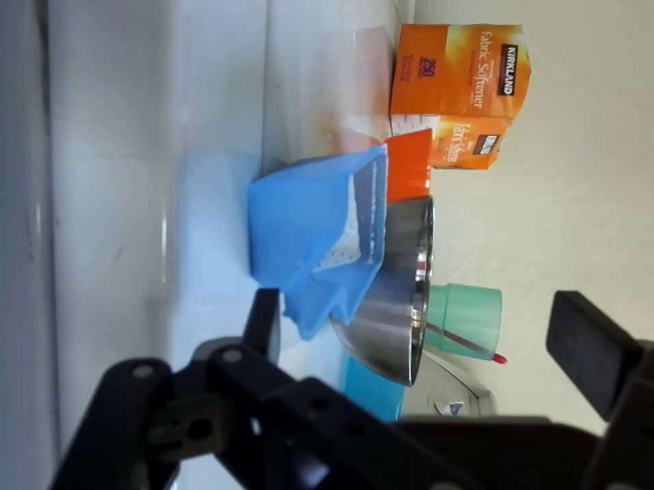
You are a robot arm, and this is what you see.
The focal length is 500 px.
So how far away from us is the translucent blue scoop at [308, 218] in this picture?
18.7 centimetres

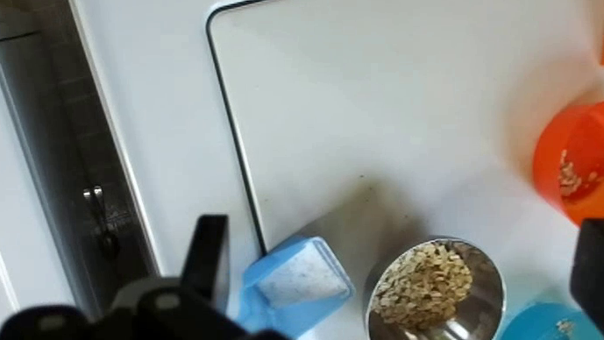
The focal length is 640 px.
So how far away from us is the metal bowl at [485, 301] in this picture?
53.5 centimetres

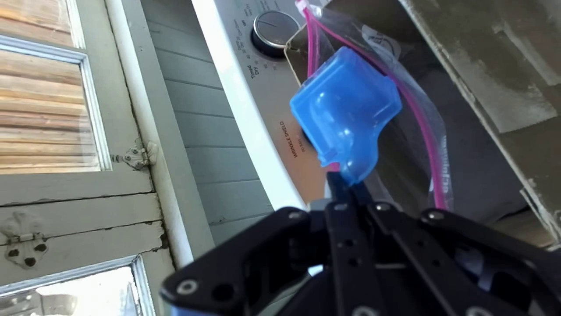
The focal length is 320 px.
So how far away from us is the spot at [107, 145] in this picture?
53.5 centimetres

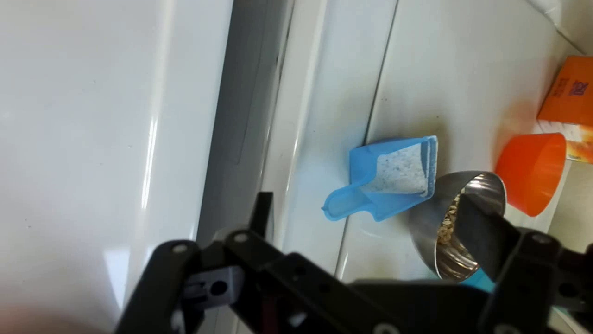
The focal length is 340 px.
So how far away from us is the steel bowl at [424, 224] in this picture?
33.5 centimetres

